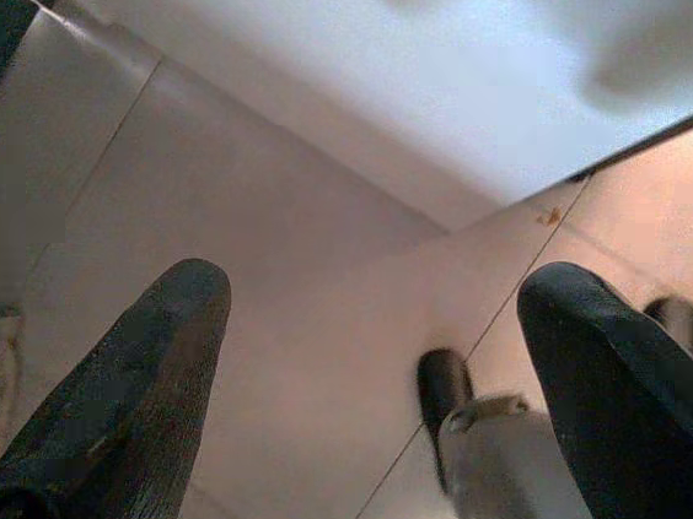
Estimate the depth separation of the surface at (347, 284) relative to the surface at (172, 475). [cm] No need to be exact. Format: JSON
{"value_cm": 55}

Depth reading at the surface at (286, 492), in cm? No need to be exact. Format: JSON
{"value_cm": 62}

What's the range from the camera to the surface at (564, 301), in cm? No need to be exact. Format: JSON
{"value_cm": 9}

depth of the surface at (197, 200)
[cm] No need to be exact. Format: JSON
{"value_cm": 65}

Measure the straight-line distance from the surface at (564, 301) to the surface at (286, 492). [cm] No need to be exact. Format: JSON
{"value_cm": 61}

